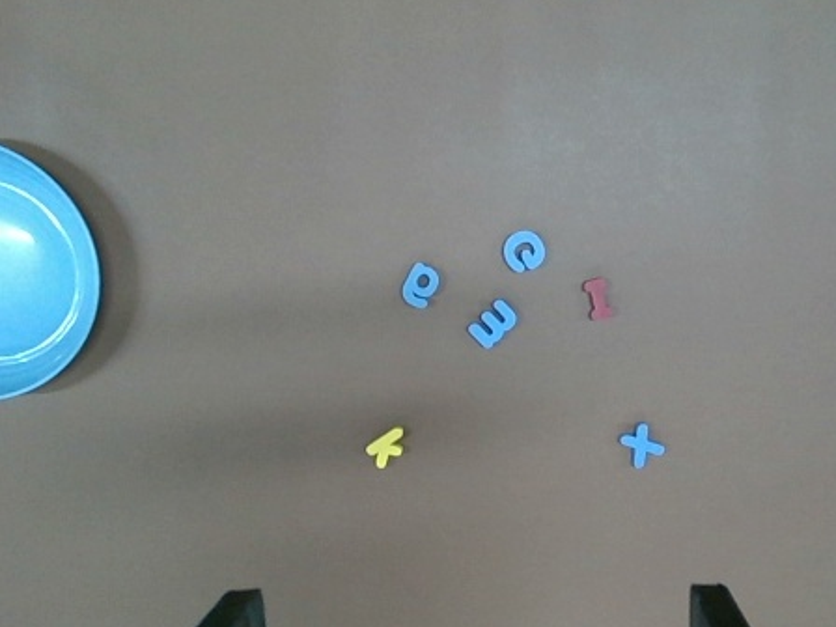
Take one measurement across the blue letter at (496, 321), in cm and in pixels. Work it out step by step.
Real size ≈ 3.7 cm
Edges: (477, 341), (510, 308)
Size in the image = sqrt((510 - 477)^2 + (341 - 308)^2) = 47 px
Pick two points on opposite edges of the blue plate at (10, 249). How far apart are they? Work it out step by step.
Real size ≈ 18.4 cm
Edges: (13, 153), (13, 396)
Size in the image = 396 - 153 = 243 px
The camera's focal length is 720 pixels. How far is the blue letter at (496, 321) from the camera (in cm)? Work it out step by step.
Distance from the camera = focal length * real size / size in the image = 720 * 3.7 / 47 = 56.7 cm
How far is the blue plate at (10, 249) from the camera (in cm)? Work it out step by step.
Distance from the camera = focal length * real size / size in the image = 720 * 18.4 / 243 = 54.5 cm
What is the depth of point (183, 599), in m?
0.61
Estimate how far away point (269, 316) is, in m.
0.57
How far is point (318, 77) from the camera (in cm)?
54.1
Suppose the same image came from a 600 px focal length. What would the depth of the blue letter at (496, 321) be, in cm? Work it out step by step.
Distance from the camera = focal length * real size / size in the image = 600 * 3.7 / 47 = 47.2 cm
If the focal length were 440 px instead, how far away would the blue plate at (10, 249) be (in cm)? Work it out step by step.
Distance from the camera = focal length * real size / size in the image = 440 * 18.4 / 243 = 33.3 cm
